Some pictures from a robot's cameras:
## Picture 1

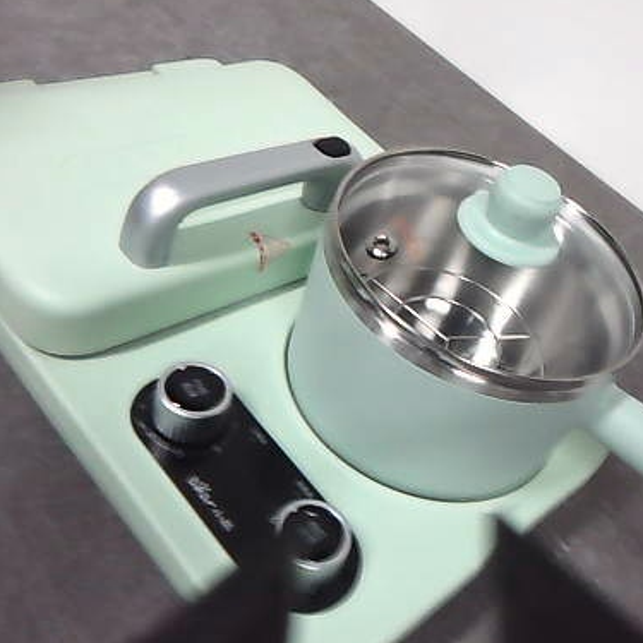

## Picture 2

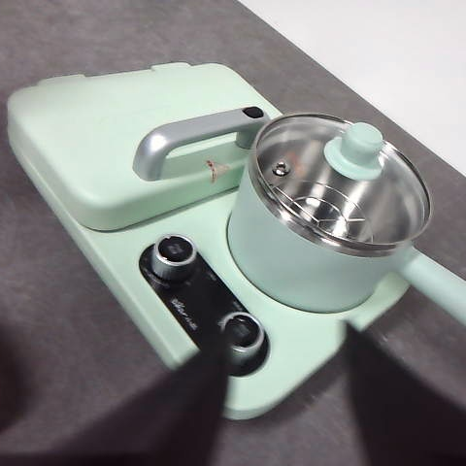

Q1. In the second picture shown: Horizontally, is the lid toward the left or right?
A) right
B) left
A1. A) right

